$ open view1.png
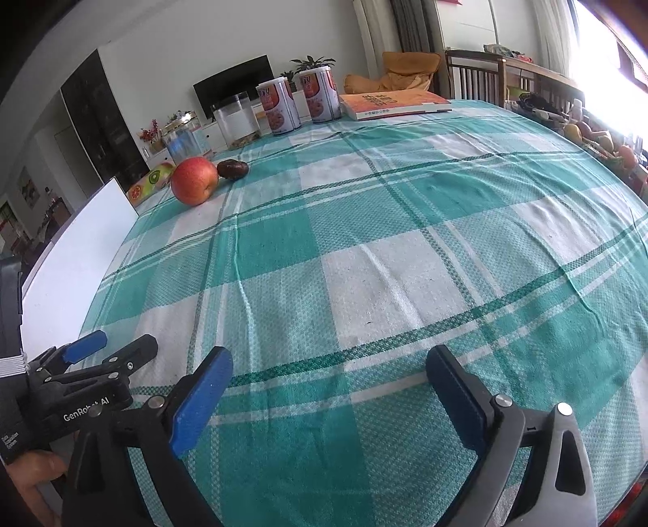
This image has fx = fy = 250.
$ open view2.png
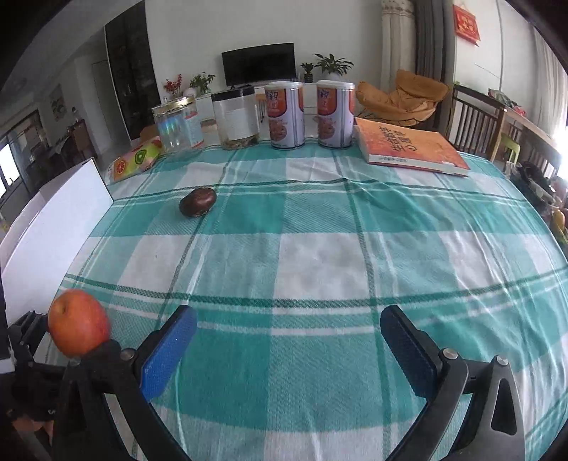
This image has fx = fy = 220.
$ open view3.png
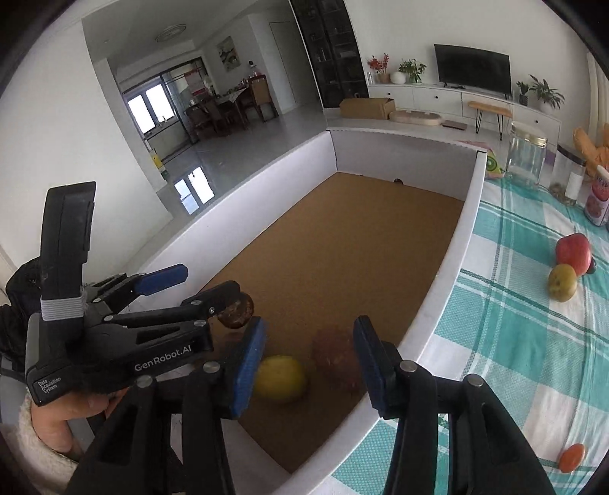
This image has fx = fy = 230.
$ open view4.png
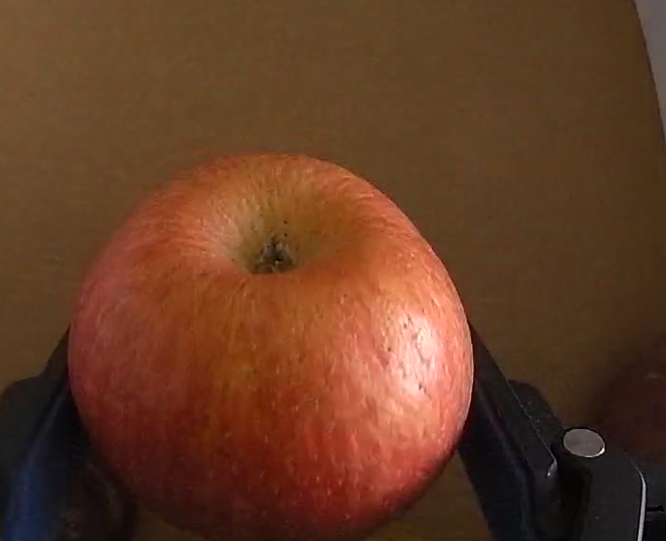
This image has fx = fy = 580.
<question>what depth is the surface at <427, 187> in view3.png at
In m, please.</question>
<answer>0.353</answer>
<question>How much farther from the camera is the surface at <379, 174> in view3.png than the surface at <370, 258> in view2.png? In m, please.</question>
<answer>0.218</answer>
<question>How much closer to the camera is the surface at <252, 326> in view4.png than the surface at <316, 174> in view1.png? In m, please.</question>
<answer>0.196</answer>
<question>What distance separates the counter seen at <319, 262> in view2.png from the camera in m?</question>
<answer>0.190</answer>
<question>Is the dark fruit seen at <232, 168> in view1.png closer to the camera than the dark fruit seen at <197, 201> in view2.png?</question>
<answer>nope</answer>
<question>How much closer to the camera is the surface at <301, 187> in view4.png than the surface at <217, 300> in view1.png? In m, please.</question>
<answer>0.083</answer>
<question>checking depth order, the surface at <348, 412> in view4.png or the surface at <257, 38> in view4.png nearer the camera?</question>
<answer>surface at <348, 412> in view4.png</answer>
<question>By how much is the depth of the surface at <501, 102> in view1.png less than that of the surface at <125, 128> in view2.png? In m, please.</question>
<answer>1.125</answer>
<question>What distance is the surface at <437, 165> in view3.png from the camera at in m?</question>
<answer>0.314</answer>
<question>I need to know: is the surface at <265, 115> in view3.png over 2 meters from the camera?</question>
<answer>yep</answer>
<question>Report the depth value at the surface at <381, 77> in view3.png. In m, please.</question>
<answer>2.106</answer>
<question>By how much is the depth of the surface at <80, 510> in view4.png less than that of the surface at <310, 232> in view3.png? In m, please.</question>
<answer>0.221</answer>
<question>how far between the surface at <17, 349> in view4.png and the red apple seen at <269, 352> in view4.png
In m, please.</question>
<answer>0.113</answer>
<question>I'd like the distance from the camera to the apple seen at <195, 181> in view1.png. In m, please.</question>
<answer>0.265</answer>
